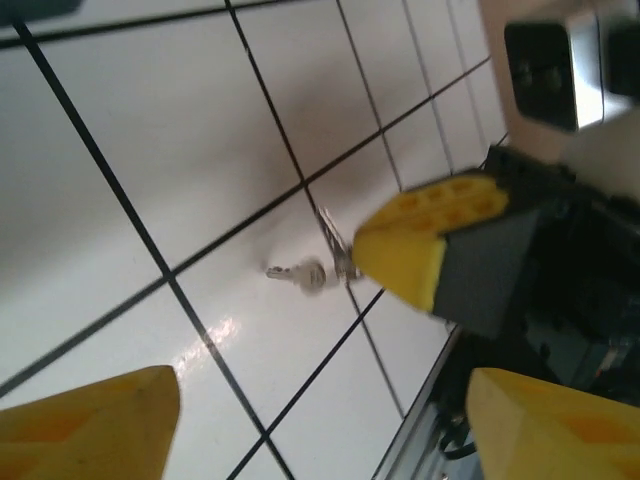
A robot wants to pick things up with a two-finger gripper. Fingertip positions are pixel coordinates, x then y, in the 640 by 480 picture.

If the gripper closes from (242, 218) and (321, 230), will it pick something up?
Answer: No

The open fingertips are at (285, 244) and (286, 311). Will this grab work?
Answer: Yes

